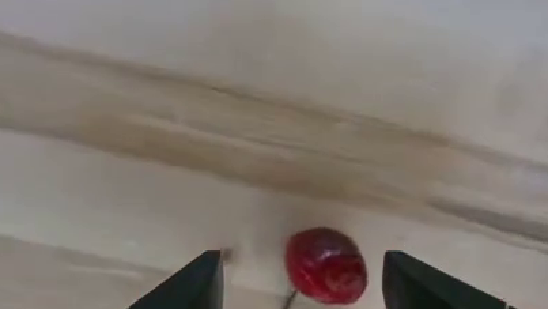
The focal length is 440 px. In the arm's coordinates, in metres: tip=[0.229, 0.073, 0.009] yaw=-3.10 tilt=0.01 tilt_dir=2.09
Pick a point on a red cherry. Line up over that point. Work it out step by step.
Red cherry: pixel (324, 262)
Spot straight below the gripper: (310, 252)
Gap right in the picture ≈ 0.003 m
Gap up in the picture ≈ -0.002 m
Picture right, in the arm's axes = (cos(yaw), sin(yaw)) = (cos(-3.10), sin(-3.10)) = (-0.999, -0.042)
Picture up, in the arm's axes = (-sin(yaw), cos(yaw)) = (0.042, -0.999)
Move = gap right × picture right + gap up × picture up = 0.003 × (-0.999, -0.042) + (-0.002) × (0.042, -0.999) = (-0.003, 0.002) m
New position = tip + move = (0.229, 0.073) + (-0.003, 0.002) = (0.226, 0.075) m
Length of the move = √((-0.003)² + 0.002²) = 0.004 m
Lined up already (within 0.02 m)? 0.004 < 0.02, so yes
